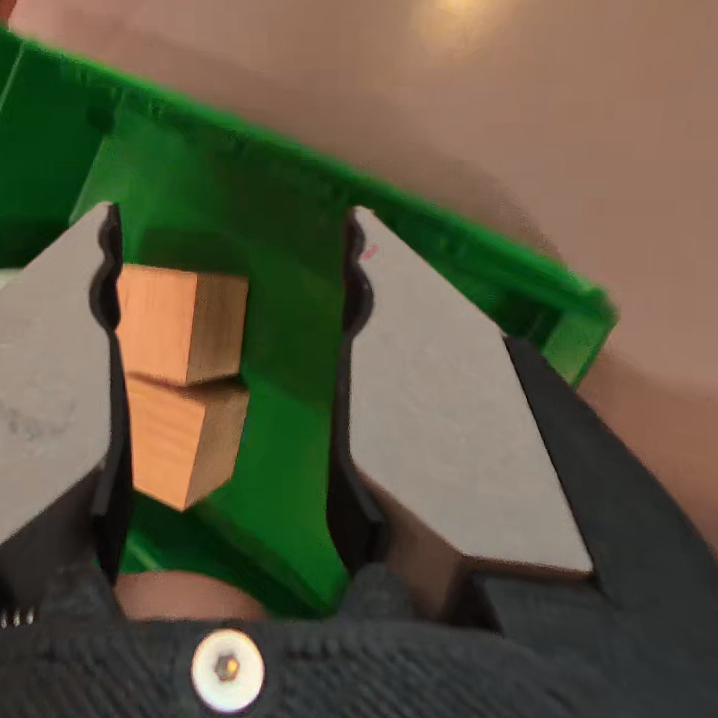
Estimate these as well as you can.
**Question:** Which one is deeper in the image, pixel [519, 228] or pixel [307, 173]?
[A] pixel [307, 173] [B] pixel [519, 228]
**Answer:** B

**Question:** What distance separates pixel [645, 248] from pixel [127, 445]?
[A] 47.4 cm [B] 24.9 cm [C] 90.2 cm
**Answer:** B

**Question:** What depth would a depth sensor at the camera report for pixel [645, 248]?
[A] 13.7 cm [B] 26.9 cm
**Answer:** B

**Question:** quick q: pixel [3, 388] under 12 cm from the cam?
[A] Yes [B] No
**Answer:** A

